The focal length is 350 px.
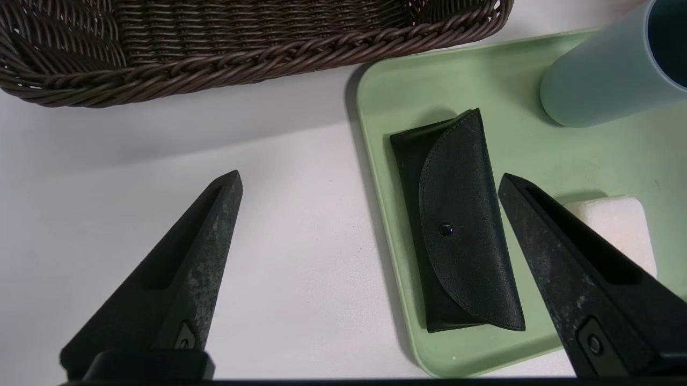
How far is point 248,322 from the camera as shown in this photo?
26.7cm

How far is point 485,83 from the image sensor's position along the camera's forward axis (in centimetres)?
31.2

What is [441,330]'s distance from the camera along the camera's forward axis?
0.276 meters

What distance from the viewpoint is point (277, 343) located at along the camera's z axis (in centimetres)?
26.8

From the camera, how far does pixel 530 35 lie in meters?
0.325

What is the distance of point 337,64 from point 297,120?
99 mm

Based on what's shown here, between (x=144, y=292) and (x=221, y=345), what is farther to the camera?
(x=221, y=345)

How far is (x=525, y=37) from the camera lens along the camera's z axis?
0.324m

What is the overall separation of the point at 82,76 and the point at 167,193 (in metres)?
0.114

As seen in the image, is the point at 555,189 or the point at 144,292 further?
the point at 555,189

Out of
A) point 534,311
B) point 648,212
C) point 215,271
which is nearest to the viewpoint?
point 215,271

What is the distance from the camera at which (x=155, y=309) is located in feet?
0.226

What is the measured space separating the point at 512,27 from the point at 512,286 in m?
0.239

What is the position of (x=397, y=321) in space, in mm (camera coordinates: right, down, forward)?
(45, 103, 282)

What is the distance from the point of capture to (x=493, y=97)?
31.1cm

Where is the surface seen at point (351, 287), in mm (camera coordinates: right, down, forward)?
(7, 75, 280)

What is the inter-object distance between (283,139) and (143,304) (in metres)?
0.225

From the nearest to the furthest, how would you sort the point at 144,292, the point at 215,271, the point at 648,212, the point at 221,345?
the point at 144,292 < the point at 215,271 < the point at 221,345 < the point at 648,212

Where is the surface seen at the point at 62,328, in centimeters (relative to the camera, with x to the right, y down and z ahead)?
(-20.5, 9.7, 25.0)

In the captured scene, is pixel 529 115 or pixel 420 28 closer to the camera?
pixel 420 28

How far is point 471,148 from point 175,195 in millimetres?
231

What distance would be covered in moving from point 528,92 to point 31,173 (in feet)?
1.369

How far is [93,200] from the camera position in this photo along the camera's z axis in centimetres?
26.1
